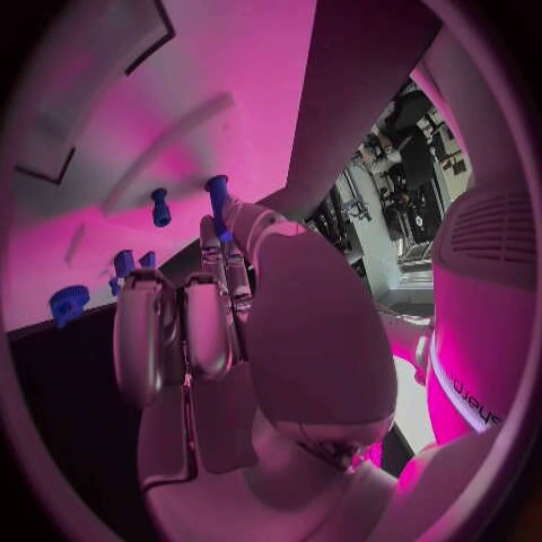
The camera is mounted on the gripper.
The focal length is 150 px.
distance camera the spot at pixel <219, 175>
Approximately 0.117 metres.
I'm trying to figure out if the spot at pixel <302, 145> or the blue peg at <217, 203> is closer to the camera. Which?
The blue peg at <217, 203>.
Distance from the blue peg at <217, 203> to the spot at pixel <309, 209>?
Approximately 0.437 metres.
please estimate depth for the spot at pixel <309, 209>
Approximately 0.492 metres.
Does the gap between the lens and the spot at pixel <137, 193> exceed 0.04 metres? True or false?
True.
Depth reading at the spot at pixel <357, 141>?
Approximately 0.177 metres.
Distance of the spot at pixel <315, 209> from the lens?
Approximately 0.539 metres.
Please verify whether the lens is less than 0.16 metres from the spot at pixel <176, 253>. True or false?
False.
